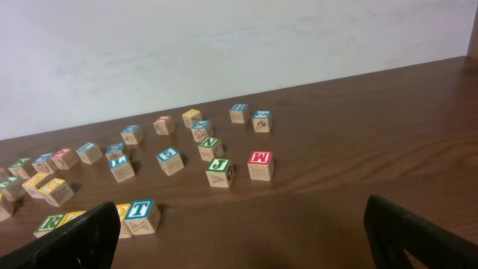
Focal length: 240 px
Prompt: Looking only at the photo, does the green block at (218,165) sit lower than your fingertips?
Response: No

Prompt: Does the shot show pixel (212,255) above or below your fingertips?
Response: Below

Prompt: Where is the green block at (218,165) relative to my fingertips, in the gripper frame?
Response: Left 2.7 cm; down 11.3 cm; forward 22.2 cm

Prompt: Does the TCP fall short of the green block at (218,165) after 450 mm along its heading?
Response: No

